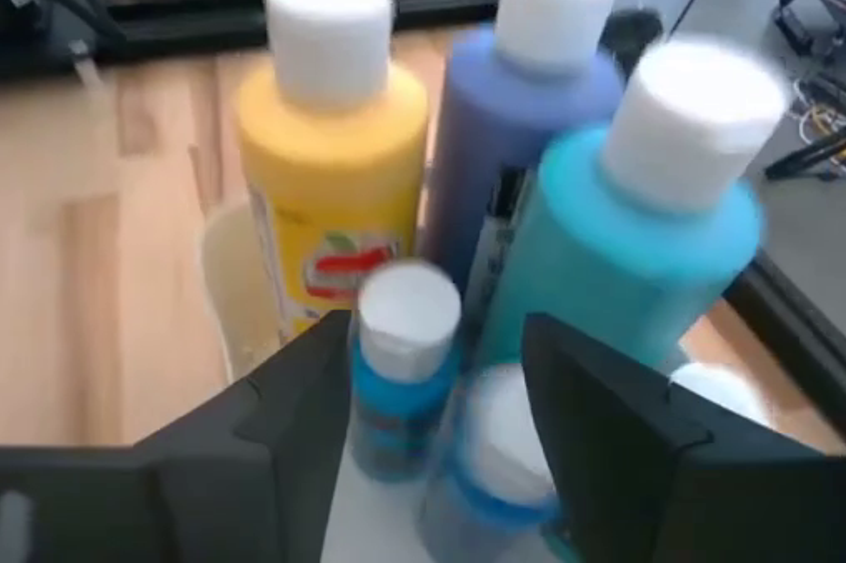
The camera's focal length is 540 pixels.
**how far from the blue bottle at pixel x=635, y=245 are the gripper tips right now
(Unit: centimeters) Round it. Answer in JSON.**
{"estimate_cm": 4}

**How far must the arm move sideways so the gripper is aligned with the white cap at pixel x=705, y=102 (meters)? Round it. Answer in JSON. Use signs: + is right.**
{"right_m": 0.05}

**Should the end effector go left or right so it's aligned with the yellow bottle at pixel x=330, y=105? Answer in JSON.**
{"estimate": "left"}

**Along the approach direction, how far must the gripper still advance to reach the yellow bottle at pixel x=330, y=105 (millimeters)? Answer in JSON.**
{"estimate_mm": 36}

